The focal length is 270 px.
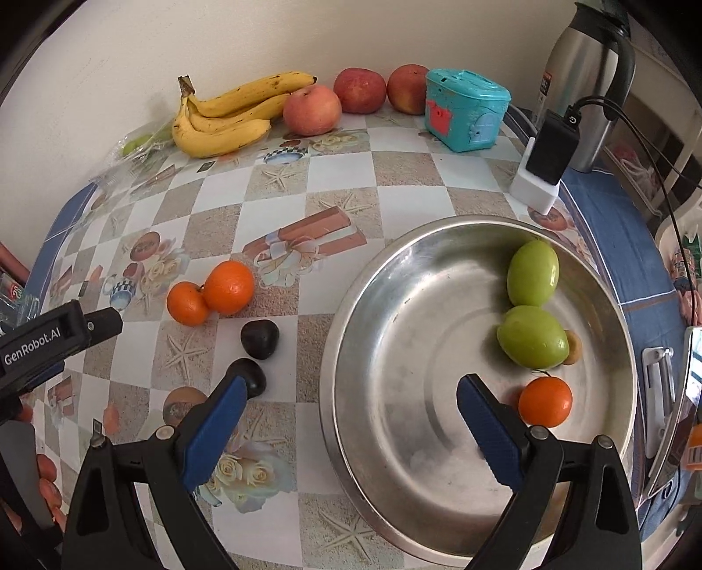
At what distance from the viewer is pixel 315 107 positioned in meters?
0.24

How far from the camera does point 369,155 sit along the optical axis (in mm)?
253

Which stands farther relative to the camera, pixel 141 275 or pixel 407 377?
pixel 141 275

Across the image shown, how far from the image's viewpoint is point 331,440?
121 mm

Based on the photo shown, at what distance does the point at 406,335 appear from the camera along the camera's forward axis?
17.3 cm

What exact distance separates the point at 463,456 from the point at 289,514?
116mm

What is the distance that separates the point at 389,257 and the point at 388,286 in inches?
0.73

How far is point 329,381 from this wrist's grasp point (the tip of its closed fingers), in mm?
14

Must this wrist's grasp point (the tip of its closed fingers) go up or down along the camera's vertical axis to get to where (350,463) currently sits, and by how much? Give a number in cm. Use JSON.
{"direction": "down", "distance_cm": 4.5}

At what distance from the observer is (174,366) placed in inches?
6.96

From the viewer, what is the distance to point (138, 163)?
277mm

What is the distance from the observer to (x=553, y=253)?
5.75 inches

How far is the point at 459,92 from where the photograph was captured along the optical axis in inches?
7.29

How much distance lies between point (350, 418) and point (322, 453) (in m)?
0.04

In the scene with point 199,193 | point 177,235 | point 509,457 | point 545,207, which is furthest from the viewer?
point 199,193

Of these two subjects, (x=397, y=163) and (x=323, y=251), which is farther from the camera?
(x=397, y=163)

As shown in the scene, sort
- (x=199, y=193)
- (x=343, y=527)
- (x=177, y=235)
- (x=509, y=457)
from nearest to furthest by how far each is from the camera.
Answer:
(x=509, y=457) → (x=343, y=527) → (x=177, y=235) → (x=199, y=193)

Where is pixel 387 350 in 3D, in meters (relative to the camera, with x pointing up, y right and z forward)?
(-0.031, 0.024, 0.169)

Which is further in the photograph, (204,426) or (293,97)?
(293,97)

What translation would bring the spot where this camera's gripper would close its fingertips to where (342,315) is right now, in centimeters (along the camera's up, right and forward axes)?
(2.9, -0.5, 2.0)

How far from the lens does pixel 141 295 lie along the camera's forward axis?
0.21 m

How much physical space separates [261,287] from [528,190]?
0.26 m

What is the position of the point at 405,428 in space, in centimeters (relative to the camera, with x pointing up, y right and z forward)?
(-7.7, 3.4, 14.8)

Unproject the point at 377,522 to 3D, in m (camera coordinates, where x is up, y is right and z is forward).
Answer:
(-0.109, 0.014, 0.100)

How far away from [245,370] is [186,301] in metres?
0.07

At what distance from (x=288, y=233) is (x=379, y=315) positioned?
0.11 meters

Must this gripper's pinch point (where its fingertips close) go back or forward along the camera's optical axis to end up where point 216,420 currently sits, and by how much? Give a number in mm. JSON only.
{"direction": "back", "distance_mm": 49}
